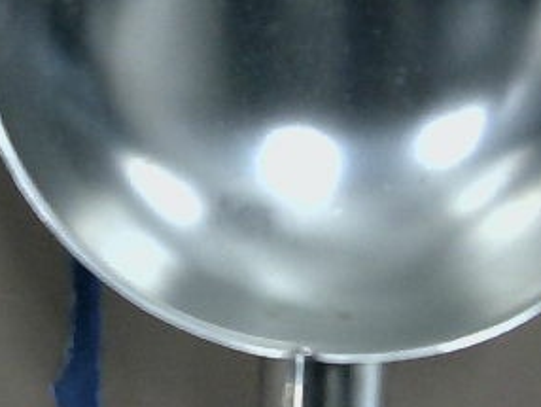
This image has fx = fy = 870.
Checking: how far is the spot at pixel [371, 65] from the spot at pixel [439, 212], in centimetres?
2.6 cm
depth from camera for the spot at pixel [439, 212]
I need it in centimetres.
13.6 cm
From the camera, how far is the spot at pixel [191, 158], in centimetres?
13.3 cm
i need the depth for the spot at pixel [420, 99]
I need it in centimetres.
14.1 cm
